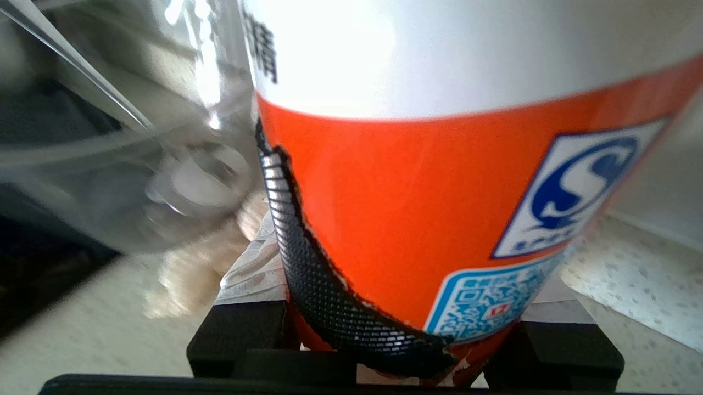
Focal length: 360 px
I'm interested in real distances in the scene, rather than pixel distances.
Can you estimate how far pixel column 243, row 343 is from pixel column 262, row 285?
0.017m.
Can you estimate how far pixel column 141, row 285 is from pixel column 282, row 303?
0.148m.
Can you estimate how far pixel column 649, row 323 is from pixel column 551, row 331?
0.141m.
Need depth of pixel column 551, row 331 from the camera.
0.080m.
Need depth of pixel column 568, row 374 from the camera.
0.073m.
Estimate depth: pixel column 282, row 303.
0.086m.
between pixel column 243, row 343 and pixel column 141, row 285 which is further from camera
Pixel column 141, row 285.
